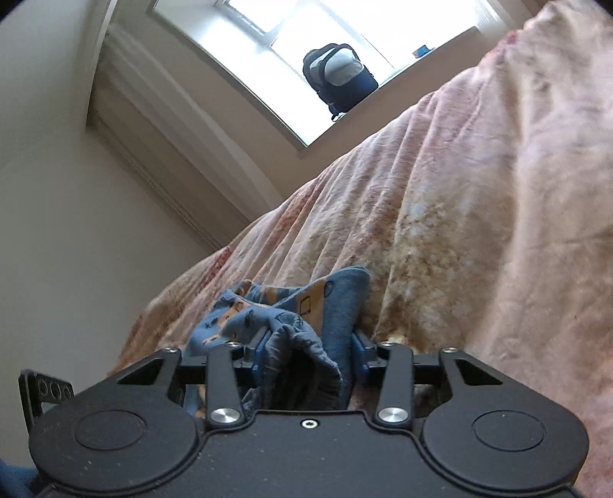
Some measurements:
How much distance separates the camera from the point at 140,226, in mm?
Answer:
Estimated at 2141 millimeters.
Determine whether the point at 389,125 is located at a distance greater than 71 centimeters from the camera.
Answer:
no
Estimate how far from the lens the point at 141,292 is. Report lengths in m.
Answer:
The point at 141,292 sits about 1.983 meters away.
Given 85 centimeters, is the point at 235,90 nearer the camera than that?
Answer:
no
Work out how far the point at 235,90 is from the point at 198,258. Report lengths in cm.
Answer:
About 149.7 centimeters, straight-line.
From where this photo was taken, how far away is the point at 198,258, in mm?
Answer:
I'd estimate 2450 millimeters.
